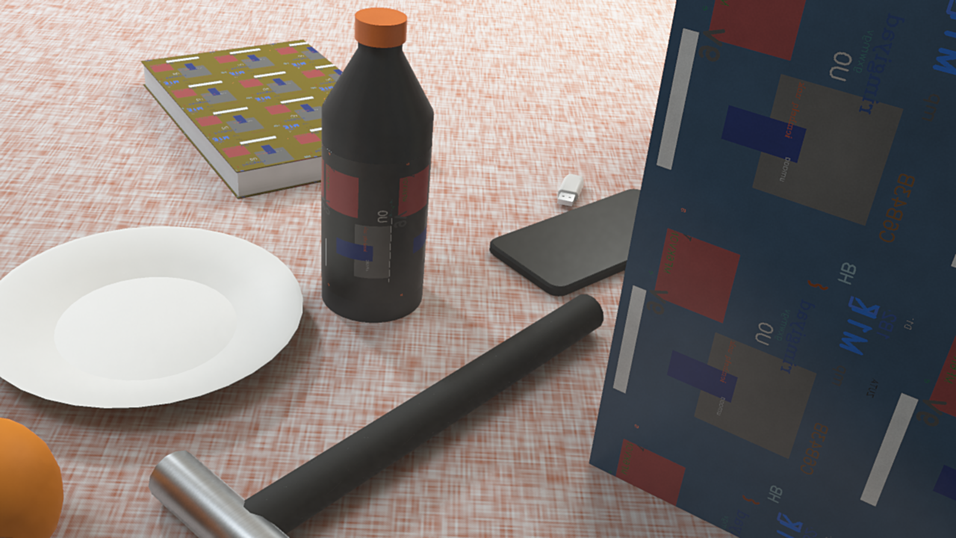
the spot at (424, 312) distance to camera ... 0.68 meters.
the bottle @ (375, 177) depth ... 0.61 meters.
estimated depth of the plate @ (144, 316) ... 0.65 meters.
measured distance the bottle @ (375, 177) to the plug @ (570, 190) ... 0.25 meters.
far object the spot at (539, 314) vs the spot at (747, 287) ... The spot at (539, 314).
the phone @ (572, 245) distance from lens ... 0.75 meters.
